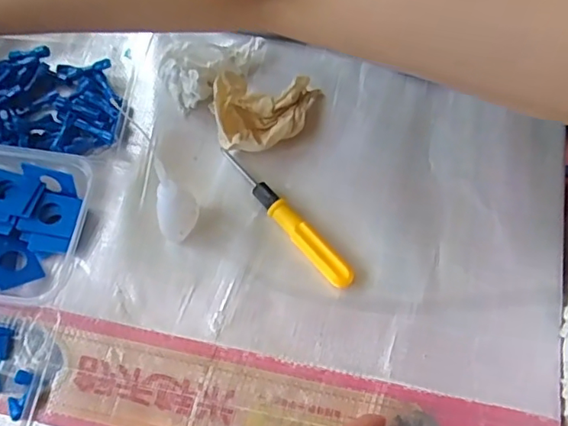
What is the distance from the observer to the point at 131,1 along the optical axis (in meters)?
0.34

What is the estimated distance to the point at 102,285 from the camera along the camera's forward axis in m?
0.40

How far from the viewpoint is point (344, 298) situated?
0.40 metres

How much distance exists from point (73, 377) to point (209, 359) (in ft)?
0.31

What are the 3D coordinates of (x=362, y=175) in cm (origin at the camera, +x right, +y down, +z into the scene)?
(6.4, -3.1, 44.7)

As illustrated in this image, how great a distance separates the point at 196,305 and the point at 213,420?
3.15 inches

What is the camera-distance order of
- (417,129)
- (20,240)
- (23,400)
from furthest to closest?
(417,129) → (20,240) → (23,400)

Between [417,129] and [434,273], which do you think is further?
[417,129]

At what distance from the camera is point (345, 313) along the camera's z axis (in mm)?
396

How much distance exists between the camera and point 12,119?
17.61 inches

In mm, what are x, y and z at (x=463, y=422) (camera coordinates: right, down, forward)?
(120, 140, 363)

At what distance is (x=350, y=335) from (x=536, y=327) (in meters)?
0.13

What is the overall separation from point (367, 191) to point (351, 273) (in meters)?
0.08

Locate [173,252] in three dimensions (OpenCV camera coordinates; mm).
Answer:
(-84, 30, 414)

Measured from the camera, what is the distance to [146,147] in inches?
17.55

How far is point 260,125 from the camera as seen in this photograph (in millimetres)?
440

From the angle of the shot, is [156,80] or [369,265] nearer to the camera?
[369,265]

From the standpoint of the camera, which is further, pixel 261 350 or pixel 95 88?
pixel 95 88

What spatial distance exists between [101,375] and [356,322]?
18.3 cm

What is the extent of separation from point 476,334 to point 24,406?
315 mm

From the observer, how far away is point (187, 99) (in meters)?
0.45

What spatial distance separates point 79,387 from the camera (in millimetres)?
373

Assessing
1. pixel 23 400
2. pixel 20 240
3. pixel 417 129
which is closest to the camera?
pixel 23 400
